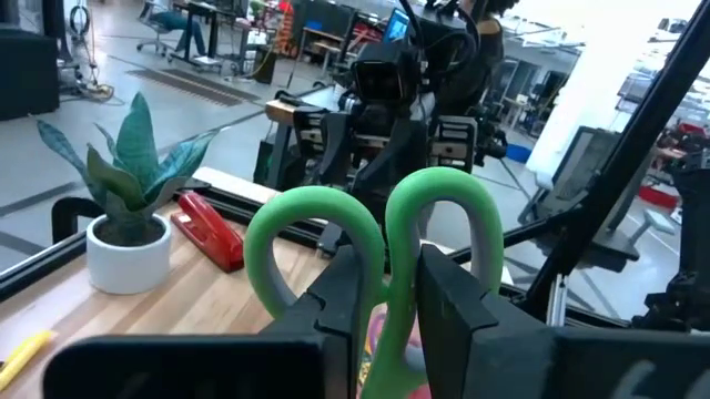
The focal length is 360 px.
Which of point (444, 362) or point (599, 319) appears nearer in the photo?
point (444, 362)

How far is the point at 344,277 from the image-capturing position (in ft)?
0.268

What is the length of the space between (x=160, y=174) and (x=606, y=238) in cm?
243.8

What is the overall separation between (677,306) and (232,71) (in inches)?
218.51

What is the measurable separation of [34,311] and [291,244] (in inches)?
14.77

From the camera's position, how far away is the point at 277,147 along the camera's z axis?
1.929 m

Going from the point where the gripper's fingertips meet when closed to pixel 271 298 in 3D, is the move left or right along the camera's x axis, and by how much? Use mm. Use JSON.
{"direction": "left", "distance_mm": 35}

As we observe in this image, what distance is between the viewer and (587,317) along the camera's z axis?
694 mm

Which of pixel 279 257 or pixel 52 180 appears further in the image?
pixel 52 180

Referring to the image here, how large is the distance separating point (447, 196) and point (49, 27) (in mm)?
4498

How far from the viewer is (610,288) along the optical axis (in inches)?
110.06

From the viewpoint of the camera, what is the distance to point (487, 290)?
0.075m

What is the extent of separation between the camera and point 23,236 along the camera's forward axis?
165.4cm

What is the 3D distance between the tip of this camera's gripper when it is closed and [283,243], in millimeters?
601

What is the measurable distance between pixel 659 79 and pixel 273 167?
1734mm

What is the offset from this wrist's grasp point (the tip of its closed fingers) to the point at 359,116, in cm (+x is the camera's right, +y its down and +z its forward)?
(-0.7, -10.1, 23.3)

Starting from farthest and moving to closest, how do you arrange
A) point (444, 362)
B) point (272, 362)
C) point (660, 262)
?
point (660, 262) > point (444, 362) > point (272, 362)

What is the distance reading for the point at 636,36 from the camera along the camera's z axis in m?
3.912

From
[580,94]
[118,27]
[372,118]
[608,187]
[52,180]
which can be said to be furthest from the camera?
[118,27]

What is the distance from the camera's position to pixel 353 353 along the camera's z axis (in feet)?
0.227

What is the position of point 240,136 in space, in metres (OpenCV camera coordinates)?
(-1.164, -0.652, 3.567)

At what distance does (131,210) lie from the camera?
44.3 centimetres

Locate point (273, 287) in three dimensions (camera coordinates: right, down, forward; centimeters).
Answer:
(-2.4, 2.5, 10.5)

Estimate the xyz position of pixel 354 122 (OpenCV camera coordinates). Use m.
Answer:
(-0.003, -0.077, 0.346)

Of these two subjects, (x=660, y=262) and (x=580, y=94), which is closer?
(x=660, y=262)

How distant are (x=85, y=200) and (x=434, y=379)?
64.9 cm

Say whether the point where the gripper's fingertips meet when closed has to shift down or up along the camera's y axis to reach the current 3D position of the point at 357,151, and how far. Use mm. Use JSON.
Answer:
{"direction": "up", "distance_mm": 70}
